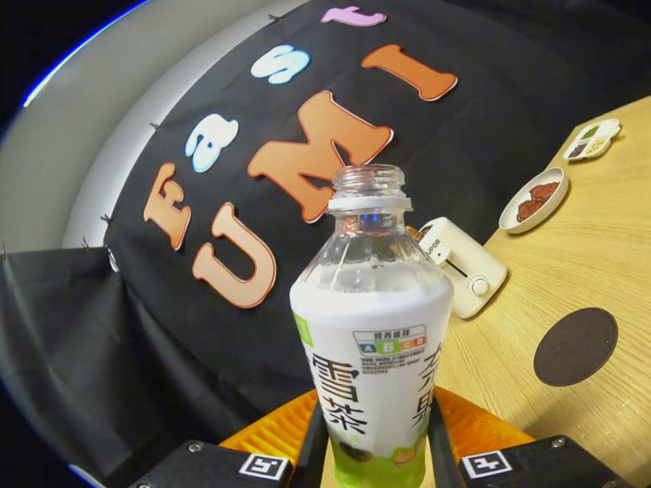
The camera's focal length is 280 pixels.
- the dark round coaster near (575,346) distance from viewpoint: 16.7cm
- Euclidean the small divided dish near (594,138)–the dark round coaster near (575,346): 60.0cm
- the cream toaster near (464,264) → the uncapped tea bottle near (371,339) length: 38.3cm
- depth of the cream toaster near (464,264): 39.8cm
